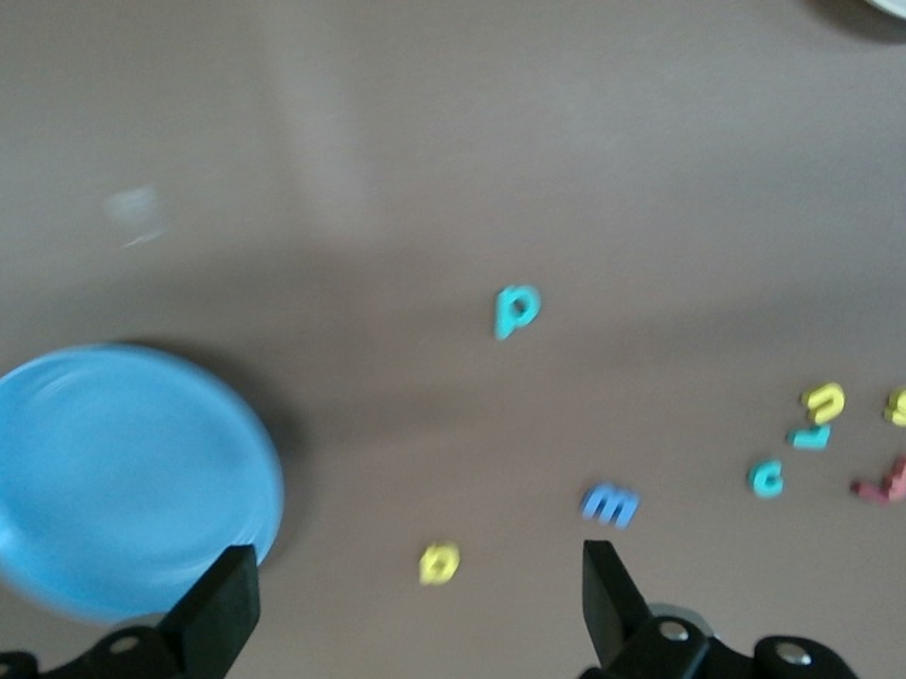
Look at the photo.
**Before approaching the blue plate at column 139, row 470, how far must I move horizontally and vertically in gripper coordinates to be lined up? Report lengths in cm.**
left by 20.8; down by 4.1

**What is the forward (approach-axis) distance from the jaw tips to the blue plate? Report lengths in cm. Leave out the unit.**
20.5

